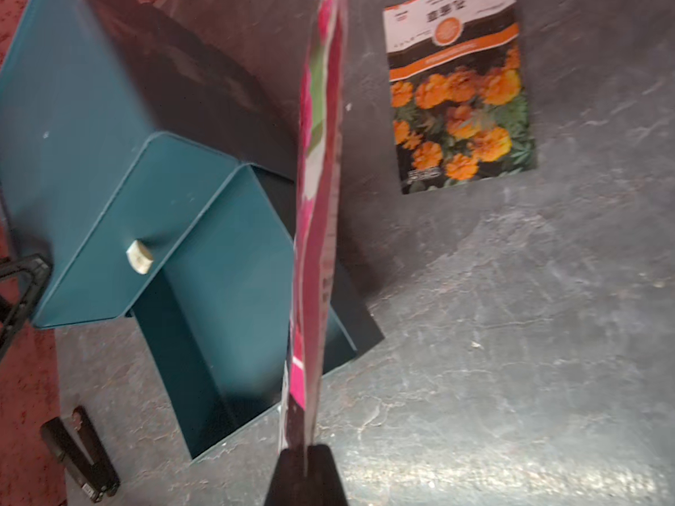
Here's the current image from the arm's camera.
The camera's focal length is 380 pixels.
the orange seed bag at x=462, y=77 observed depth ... 14 inches
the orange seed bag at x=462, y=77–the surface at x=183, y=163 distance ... 10 inches
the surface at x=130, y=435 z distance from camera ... 22 inches
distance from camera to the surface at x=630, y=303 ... 12 inches
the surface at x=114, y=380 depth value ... 23 inches
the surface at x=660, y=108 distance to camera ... 11 inches
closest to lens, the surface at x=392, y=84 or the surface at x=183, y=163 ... the surface at x=183, y=163
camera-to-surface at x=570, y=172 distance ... 12 inches
